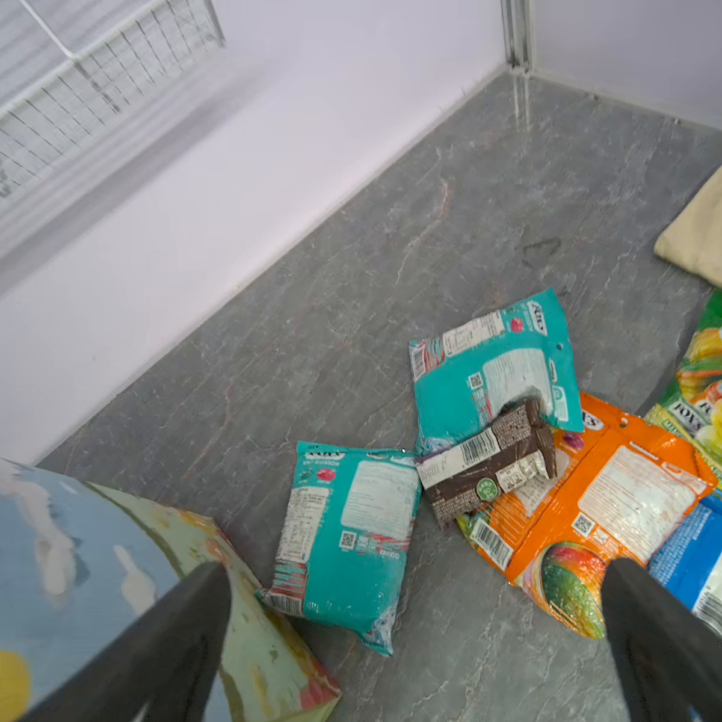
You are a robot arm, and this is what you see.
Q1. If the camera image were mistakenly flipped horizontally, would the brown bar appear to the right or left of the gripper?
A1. left

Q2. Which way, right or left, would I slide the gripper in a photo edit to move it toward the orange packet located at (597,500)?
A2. right

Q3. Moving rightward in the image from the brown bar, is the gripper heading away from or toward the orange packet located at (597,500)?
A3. toward

